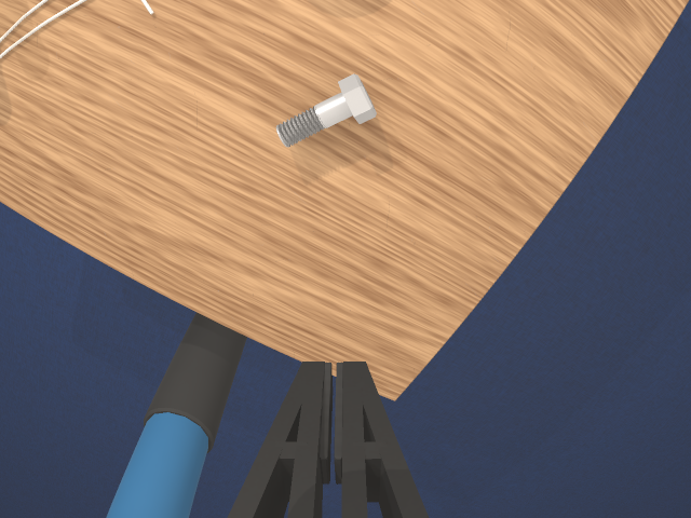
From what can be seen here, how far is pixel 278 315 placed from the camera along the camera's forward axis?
0.42m

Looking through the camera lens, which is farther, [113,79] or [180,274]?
[180,274]

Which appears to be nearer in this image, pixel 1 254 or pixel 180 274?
pixel 180 274

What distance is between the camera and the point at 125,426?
1736 millimetres

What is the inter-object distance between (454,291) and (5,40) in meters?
0.49

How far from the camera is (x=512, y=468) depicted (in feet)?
5.92

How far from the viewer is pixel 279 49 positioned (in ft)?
1.02

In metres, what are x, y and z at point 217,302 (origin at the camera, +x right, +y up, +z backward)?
(-0.122, -0.042, -0.416)

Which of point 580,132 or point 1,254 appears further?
point 1,254

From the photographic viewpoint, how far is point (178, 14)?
11.73 inches

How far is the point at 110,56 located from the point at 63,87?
57 mm

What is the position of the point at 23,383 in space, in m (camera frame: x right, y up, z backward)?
(-1.509, -0.576, -1.666)

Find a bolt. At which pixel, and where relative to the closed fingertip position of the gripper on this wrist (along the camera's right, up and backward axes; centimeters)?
(329,112), offset (-1.0, 12.6, -22.8)

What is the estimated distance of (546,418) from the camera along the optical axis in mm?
1648

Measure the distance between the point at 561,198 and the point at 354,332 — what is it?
104.6 centimetres

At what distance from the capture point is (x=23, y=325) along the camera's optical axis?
1.50 metres

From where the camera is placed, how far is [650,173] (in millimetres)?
1166

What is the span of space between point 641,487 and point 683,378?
91.0cm
